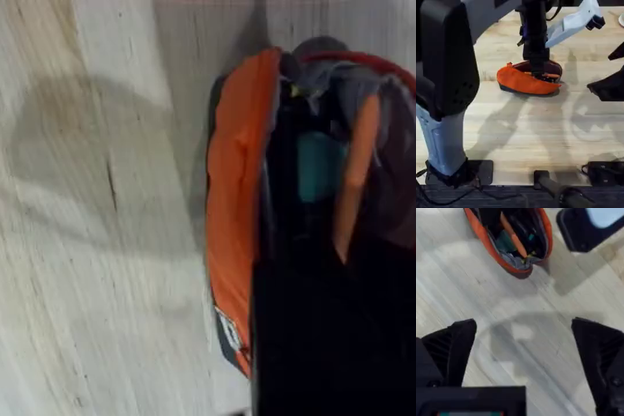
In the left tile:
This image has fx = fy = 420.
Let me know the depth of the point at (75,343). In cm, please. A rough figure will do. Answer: 30
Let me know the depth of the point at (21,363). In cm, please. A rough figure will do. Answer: 30
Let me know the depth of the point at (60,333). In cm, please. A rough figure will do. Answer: 30
